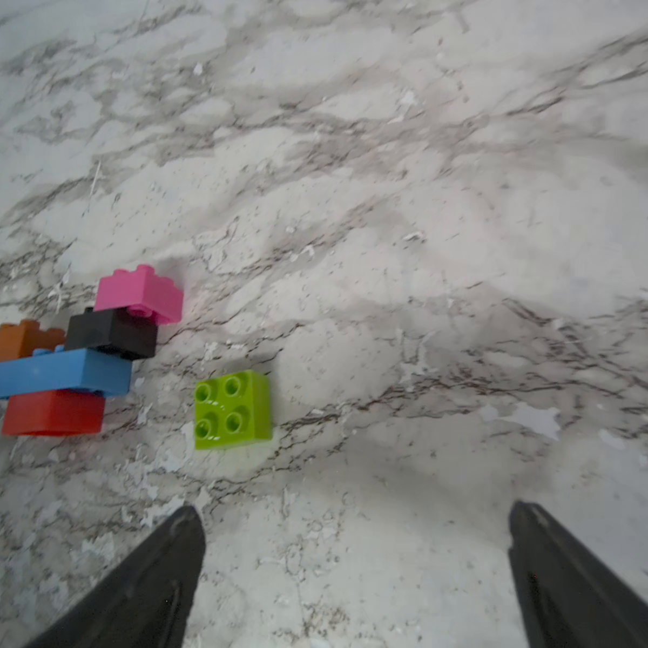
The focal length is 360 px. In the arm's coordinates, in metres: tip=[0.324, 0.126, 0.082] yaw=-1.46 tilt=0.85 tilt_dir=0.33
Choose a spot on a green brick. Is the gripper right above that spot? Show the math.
Green brick: pixel (232, 399)
Going straight down, the gripper lands at: (391, 504)
Offset right in the picture ≈ -0.073 m
Offset up in the picture ≈ 0.043 m
Picture right, in the arm's axes = (cos(yaw), sin(yaw)) = (cos(-1.46), sin(-1.46)) = (0.111, -0.994)
Picture up, in the arm's axes = (-sin(yaw), cos(yaw)) = (0.994, 0.111)
Move = offset right · picture right + offset up · picture up = -0.073 · (0.111, -0.994) + 0.043 · (0.994, 0.111) = (0.035, 0.077) m
New position = tip + move = (0.324, 0.126) + (0.035, 0.077) = (0.359, 0.203) m
Length of the move = √(0.035² + 0.077²) = 0.085 m
Lined up (within 0.02 m)? 0.085 ≥ 0.02, so no
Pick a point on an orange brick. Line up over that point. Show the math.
Orange brick: pixel (8, 343)
Going straight down, the gripper lands at: (391, 504)
Offset right in the picture ≈ -0.213 m
Offset up in the picture ≈ 0.076 m
Picture right, in the arm's axes = (cos(yaw), sin(yaw)) = (cos(-1.46), sin(-1.46)) = (0.111, -0.994)
Picture up, in the arm's axes = (-sin(yaw), cos(yaw)) = (0.994, 0.111)
Move = offset right · picture right + offset up · picture up = -0.213 · (0.111, -0.994) + 0.076 · (0.994, 0.111) = (0.052, 0.220) m
New position = tip + move = (0.324, 0.126) + (0.052, 0.220) = (0.376, 0.346) m
Length of the move = √(0.052² + 0.220²) = 0.226 m
Lined up already (within 0.02 m)? 0.226 ≥ 0.02, so no
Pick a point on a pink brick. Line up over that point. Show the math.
Pink brick: pixel (138, 291)
Going straight down, the gripper lands at: (391, 504)
Offset right in the picture ≈ -0.129 m
Offset up in the picture ≈ 0.098 m
Picture right, in the arm's axes = (cos(yaw), sin(yaw)) = (cos(-1.46), sin(-1.46)) = (0.111, -0.994)
Picture up, in the arm's axes = (-sin(yaw), cos(yaw)) = (0.994, 0.111)
Move = offset right · picture right + offset up · picture up = -0.129 · (0.111, -0.994) + 0.098 · (0.994, 0.111) = (0.083, 0.139) m
New position = tip + move = (0.324, 0.126) + (0.083, 0.139) = (0.407, 0.265) m
Length of the move = √(0.083² + 0.139²) = 0.162 m
Lined up already (within 0.02 m)? 0.162 ≥ 0.02, so no
